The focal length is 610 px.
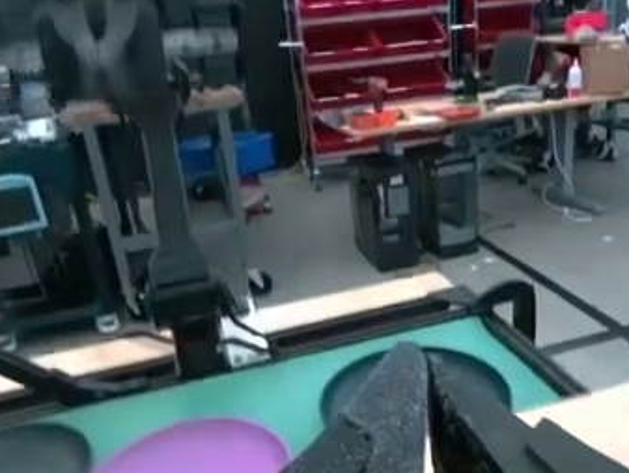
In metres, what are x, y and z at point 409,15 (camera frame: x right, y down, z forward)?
(0.610, -1.394, 3.836)

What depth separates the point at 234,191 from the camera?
2.732 m

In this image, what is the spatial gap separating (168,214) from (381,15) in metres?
3.407

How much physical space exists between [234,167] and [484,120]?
119.0cm

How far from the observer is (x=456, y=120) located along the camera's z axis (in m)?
2.843

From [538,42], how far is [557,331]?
6.782 ft

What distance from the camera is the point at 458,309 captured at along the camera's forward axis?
0.773m

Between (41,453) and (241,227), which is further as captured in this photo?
(241,227)

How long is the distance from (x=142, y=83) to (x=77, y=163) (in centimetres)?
220.5

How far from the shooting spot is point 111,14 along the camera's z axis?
0.391 m

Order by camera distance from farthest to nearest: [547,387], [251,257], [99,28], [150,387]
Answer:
1. [251,257]
2. [150,387]
3. [547,387]
4. [99,28]

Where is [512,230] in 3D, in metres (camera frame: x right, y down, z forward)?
(1.047, -0.029, 3.121)

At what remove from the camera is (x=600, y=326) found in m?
2.144

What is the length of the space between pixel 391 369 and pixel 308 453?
0.095ft

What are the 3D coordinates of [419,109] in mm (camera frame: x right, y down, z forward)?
(546, -655, 3118)

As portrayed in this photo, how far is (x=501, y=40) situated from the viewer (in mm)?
3688

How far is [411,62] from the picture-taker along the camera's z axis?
3.904 metres

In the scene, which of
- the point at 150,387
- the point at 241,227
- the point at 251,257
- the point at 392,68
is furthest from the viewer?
the point at 392,68

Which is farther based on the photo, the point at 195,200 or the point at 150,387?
the point at 195,200

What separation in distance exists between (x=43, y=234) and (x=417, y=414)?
2771mm

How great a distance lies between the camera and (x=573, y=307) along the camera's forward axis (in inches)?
90.44

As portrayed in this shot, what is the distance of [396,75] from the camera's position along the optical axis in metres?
3.923

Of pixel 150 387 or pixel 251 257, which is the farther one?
pixel 251 257
